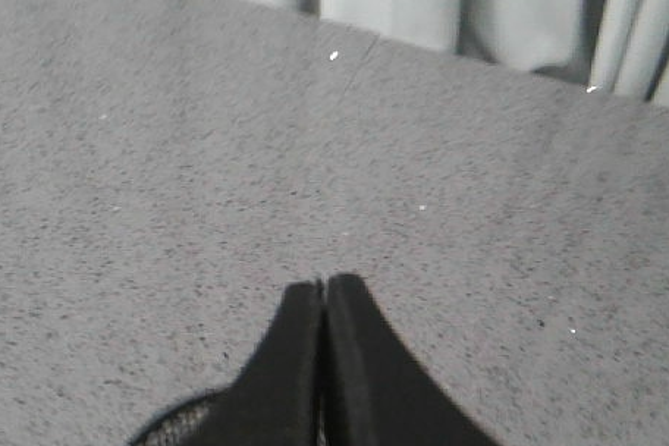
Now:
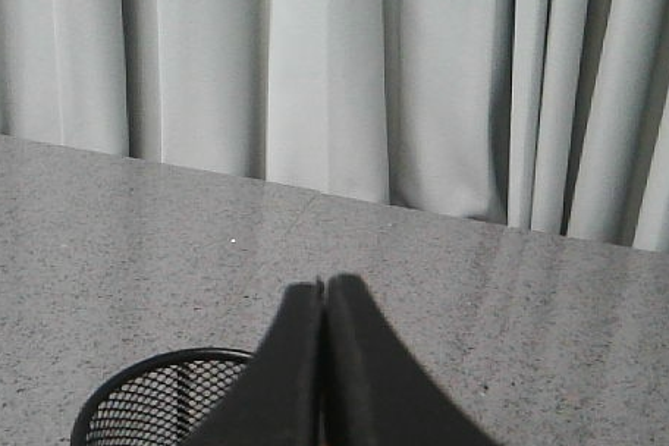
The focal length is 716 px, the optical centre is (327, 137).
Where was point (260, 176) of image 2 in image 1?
[314, 10]
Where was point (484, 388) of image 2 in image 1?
[540, 324]
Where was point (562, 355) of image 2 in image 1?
[629, 281]
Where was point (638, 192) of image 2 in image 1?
out of view
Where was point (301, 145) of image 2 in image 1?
out of view
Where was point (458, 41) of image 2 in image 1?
out of view
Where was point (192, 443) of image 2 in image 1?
on the gripper
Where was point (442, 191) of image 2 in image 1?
[517, 36]
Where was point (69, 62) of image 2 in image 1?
out of view
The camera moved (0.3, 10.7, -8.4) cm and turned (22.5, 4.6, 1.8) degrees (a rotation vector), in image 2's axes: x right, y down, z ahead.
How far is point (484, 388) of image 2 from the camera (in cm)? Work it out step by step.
In image 1: (540, 324)
Lens distortion: small
Corrected for the turn = (540, 324) rotated by (-22.5, -4.6, -1.8) degrees = (527, 662)
Parallax in y = 662 - 388 = 274 px
Pixels from centre = 662 - 137 = 525 px
Depth = (focal length * move down - pixels from centre * move ahead) / parallax = (716 * 10.7 - 525 * (-8.4)) / 274 = (7661.2 - (-4410)) / 274 = 12071.2 / 274 = 44.1 cm
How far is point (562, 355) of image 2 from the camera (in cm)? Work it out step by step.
In image 1: (629, 281)
Lens distortion: small
Corrected for the turn = (629, 281) rotated by (-22.5, -4.6, -1.8) degrees = (618, 595)
Parallax in y = 595 - 355 = 240 px
Pixels from centre = 595 - 137 = 458 px
Depth = (focal length * move down - pixels from centre * move ahead) / parallax = (716 * 10.7 - 458 * (-8.4)) / 240 = (7661.2 - (-3847.2)) / 240 = 11508.4 / 240 = 48.0 cm
